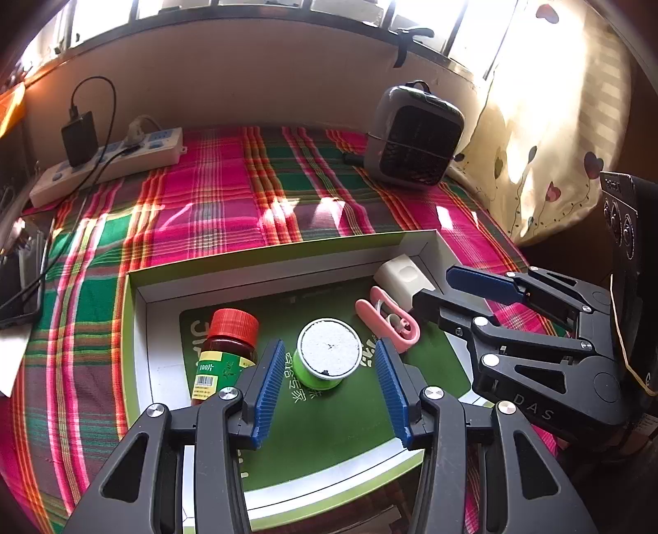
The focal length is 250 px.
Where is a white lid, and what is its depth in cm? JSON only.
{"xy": [329, 349], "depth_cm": 12.5}
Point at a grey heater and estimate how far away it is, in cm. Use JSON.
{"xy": [415, 136], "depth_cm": 25.3}
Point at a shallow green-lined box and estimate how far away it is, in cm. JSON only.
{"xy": [263, 257], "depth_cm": 15.7}
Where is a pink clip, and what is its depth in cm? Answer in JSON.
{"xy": [389, 321], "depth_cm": 16.7}
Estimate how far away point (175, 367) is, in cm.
12.7
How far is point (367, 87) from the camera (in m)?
0.350
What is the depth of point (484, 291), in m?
0.151
